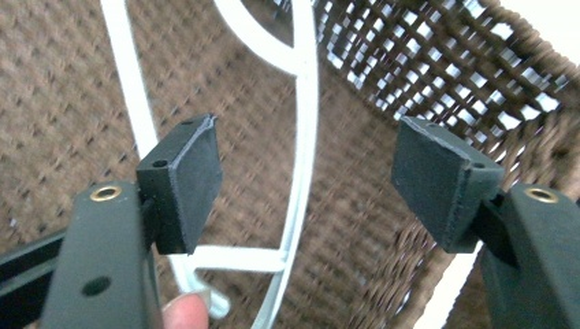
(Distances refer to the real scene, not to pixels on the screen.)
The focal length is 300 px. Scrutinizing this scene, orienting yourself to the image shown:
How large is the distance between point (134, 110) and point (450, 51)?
208 mm

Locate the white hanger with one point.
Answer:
[305,137]

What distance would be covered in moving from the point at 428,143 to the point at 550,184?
0.269 feet

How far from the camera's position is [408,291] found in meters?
0.156

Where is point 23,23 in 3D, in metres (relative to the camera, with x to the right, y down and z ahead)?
(-0.187, -0.099, 0.208)

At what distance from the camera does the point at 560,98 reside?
149mm

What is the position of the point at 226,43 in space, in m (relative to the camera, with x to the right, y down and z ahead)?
(-0.051, -0.097, 0.238)

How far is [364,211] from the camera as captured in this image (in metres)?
0.221

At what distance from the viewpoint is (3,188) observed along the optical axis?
179 millimetres

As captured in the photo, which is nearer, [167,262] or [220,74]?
[167,262]

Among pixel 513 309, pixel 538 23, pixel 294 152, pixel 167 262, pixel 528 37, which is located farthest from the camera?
pixel 538 23

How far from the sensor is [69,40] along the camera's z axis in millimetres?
211

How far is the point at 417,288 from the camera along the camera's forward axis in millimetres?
152

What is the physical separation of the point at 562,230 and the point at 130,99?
0.232 metres

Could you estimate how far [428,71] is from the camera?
193 mm

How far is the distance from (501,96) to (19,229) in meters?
0.294

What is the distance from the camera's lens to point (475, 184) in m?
0.077

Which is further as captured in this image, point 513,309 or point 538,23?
point 538,23
